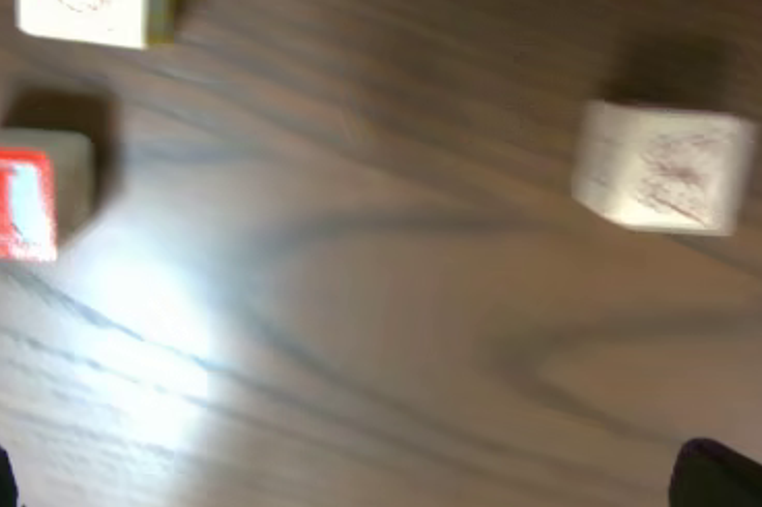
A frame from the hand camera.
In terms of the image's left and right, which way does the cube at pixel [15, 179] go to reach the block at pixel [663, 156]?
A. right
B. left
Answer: A
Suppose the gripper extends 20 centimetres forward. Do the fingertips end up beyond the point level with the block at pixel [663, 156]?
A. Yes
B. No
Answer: A
